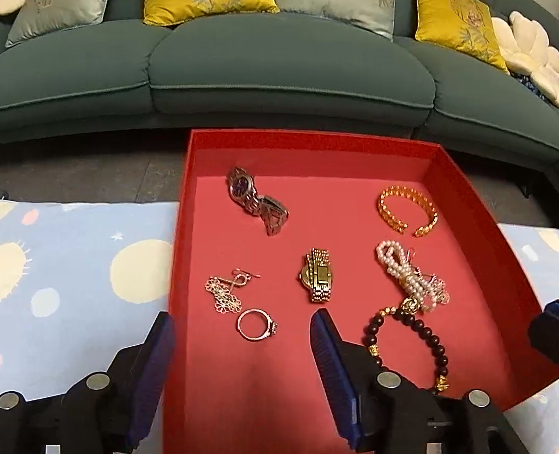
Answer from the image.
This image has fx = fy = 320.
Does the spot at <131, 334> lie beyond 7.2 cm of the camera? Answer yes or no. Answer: Yes
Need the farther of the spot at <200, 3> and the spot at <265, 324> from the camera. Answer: spot at <200, 3>
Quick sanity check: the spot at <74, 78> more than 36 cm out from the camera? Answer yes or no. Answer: Yes
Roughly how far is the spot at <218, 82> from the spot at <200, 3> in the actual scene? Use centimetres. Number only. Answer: 38.7
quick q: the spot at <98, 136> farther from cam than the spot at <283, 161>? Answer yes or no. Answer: Yes
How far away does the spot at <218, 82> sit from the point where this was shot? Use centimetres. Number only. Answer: 63.0
